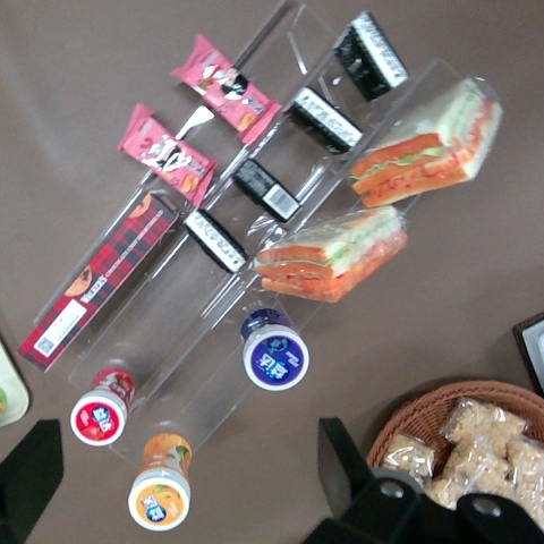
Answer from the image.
A box must be placed so both the sandwich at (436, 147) and the pink snack packet at (207, 73) are to its left in the image. Which one should it sit just beside, the pink snack packet at (207, 73) or the sandwich?

The sandwich

If a person looks straight into the lens, is the sandwich on their left side relative to the pink snack packet at (207, 73)?

Yes

